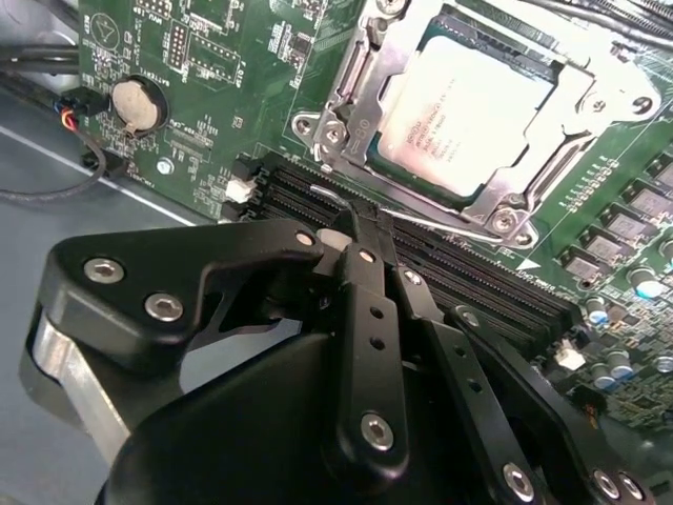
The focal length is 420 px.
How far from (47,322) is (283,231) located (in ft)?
0.183

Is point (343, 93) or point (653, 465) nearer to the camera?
point (343, 93)

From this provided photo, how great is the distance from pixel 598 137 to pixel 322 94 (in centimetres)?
9.3

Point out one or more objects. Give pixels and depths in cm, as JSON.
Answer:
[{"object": "thin silver locking lever", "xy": [454, 229], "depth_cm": 16.2}, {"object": "coin battery", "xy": [138, 102], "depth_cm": 16.4}, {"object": "cpu cover", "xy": [364, 100], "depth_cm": 14.0}]

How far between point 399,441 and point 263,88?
132 mm

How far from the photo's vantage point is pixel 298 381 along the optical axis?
74 millimetres

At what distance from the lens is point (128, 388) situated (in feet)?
0.214

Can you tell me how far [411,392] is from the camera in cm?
8.5

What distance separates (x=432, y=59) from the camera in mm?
126

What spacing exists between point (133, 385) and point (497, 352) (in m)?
0.085

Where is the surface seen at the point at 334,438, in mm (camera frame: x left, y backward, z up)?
(0, -60, -27)

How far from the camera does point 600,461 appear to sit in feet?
0.270

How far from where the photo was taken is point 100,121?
0.597ft

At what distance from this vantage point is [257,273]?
0.332 feet

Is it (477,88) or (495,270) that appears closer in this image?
(477,88)

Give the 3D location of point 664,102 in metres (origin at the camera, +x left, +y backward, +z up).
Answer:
(-0.098, -0.123, 0.044)

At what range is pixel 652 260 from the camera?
150mm

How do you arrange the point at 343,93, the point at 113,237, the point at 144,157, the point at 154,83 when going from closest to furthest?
the point at 113,237 < the point at 343,93 < the point at 154,83 < the point at 144,157
